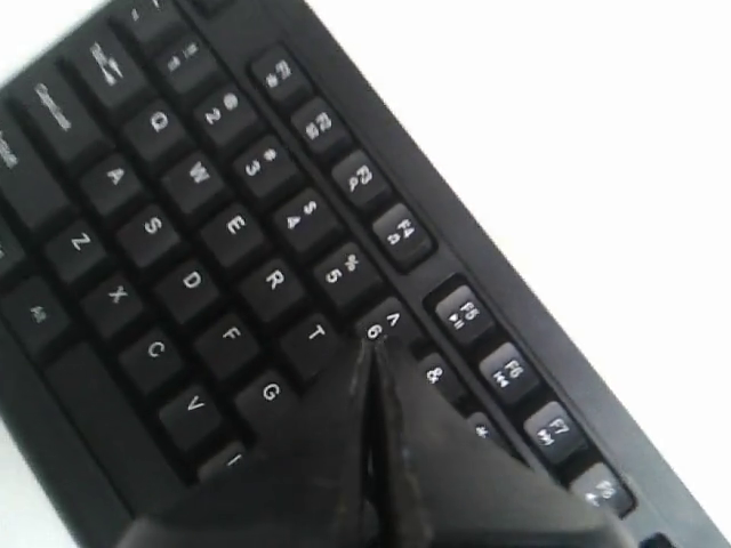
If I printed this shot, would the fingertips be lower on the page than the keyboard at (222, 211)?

Yes.

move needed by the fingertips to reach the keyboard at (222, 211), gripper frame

Head 0.041 m to the left, 0.028 m up and 0.054 m forward.

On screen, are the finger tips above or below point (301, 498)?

The finger tips appear above point (301, 498) in the photo.

